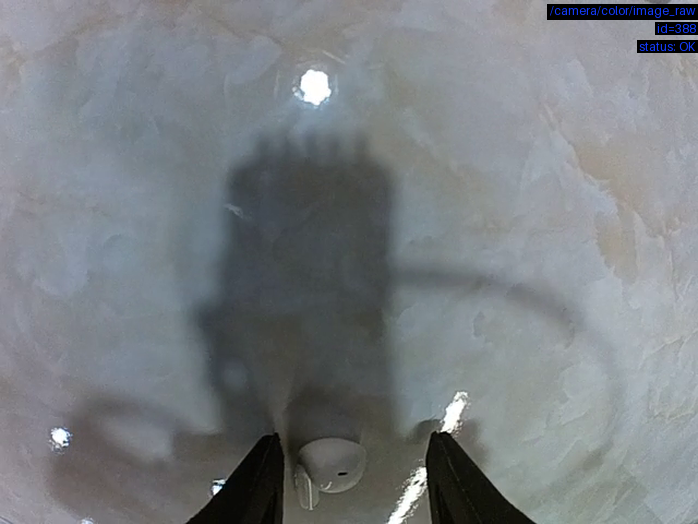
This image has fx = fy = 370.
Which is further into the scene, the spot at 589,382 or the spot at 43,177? The spot at 589,382
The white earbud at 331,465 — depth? 3.4 inches
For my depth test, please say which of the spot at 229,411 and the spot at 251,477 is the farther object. The spot at 229,411
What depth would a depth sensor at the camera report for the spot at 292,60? 2.8 inches
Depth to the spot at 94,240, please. 3.0 inches
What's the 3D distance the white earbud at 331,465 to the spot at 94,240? 3.2 inches
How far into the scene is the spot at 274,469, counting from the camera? 3.3 inches
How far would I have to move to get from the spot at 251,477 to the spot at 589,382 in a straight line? 4.2 inches
